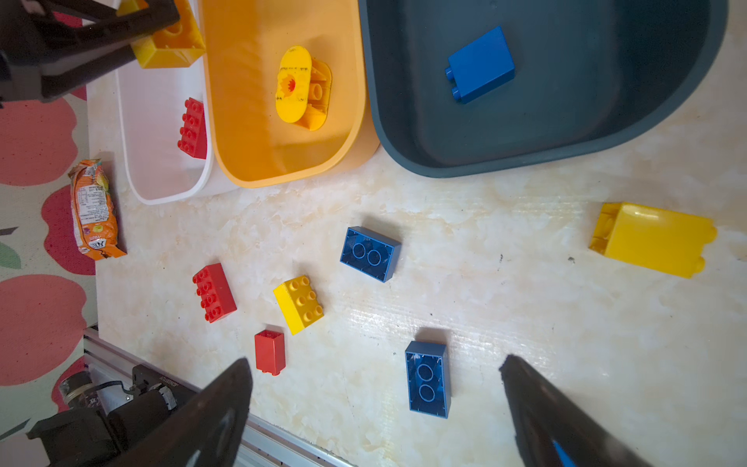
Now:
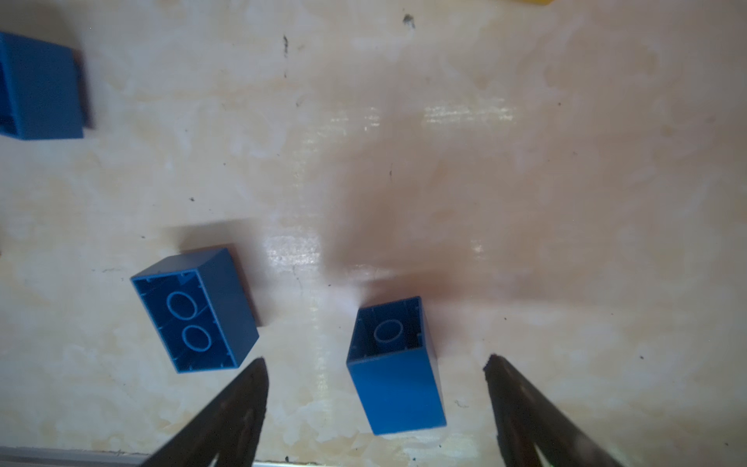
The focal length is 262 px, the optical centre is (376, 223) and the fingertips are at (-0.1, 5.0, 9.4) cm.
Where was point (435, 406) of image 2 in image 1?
out of view
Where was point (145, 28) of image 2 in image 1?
[433, 239]
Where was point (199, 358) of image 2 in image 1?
[424, 405]
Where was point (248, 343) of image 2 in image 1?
[448, 405]
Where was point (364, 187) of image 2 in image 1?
[535, 332]
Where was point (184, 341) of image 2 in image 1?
[418, 392]
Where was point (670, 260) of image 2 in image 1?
out of view
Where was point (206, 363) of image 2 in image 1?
[427, 410]
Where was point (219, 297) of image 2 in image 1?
[445, 373]
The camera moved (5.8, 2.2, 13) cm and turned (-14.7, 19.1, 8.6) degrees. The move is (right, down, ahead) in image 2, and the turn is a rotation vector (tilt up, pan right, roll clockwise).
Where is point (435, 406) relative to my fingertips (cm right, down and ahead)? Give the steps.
Same point in image 1: out of view, so can't triangulate
Estimated depth ≈ 10.3 cm
Right of the camera ≈ 2.3 cm
Down from the camera ≈ 6.7 cm
From the fingertips = (right, down, depth) - fingertips = (2.3, 6.7, 10.3) - (-0.1, 5.0, 9.4) = (2.4, 1.7, 0.9) cm
Between the fingers? no
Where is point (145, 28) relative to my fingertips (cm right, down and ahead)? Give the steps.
Same point in image 1: (433, 239)
Lens distortion: small
With the camera's turn undone = (433, 239) rotated by (14.7, -19.1, -8.6) degrees = (341, 169)
Disparity in x = 341 - 145 = 196 px
Pixels from centre = 341 - 376 = -35 px
Depth = (focal length * move right - pixels from centre * move ahead) / disparity = (262 * 5.8 - (-35) * 13) / 196 = (1519.6 - (-455)) / 196 = 1974.6 / 196 = 10.1 cm
Right of the camera ≈ -9.0 cm
Down from the camera ≈ -7.0 cm
From the fingertips = (right, down, depth) - fingertips = (-9.0, -7.0, 10.1) - (-0.1, 5.0, 9.4) = (-8.9, -12.0, 0.7) cm
Between the fingers? no
